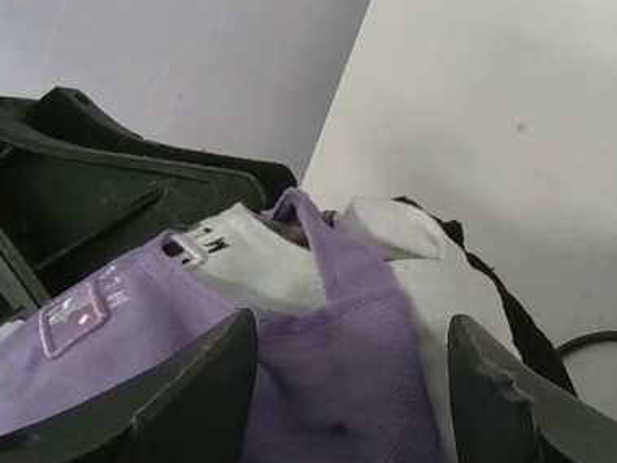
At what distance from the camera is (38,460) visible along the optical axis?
0.214 ft

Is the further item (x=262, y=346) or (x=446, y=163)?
(x=446, y=163)

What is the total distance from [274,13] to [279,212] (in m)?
0.457

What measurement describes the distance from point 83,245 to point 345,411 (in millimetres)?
122

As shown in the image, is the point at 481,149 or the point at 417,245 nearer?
the point at 417,245

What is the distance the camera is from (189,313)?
0.173 metres

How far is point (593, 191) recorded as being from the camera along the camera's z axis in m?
0.322

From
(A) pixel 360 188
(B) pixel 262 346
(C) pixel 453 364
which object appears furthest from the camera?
(A) pixel 360 188

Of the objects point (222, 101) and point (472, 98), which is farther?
point (222, 101)

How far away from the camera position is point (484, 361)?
0.350 feet

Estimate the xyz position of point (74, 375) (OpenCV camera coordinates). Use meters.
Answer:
(-0.060, 0.037, 0.169)

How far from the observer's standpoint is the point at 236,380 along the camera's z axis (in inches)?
5.11

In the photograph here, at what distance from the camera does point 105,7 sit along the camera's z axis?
573 mm

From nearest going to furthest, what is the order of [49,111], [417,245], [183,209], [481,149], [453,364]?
[453,364] → [417,245] → [183,209] → [49,111] → [481,149]

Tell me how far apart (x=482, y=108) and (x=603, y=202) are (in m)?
0.127

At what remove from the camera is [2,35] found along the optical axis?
22.06 inches

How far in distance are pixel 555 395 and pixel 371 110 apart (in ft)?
1.578

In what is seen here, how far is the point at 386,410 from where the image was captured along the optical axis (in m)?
0.152

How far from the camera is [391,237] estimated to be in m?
0.197

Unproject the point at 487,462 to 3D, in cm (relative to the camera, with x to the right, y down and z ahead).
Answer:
(2.8, 3.5, 9.4)

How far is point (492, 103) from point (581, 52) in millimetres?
73

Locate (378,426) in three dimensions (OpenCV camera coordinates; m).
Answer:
(0.017, 0.047, 0.151)

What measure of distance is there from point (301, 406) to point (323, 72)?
54.2 centimetres
